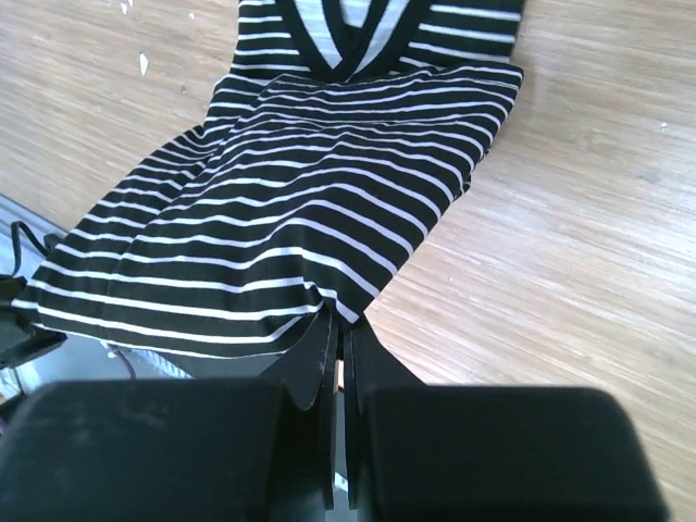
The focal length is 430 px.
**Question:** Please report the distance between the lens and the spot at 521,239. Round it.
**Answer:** 25 cm.

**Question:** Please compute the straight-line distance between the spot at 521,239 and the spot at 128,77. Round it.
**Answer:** 34 cm.

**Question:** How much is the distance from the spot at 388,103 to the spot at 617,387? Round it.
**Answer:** 22 cm.

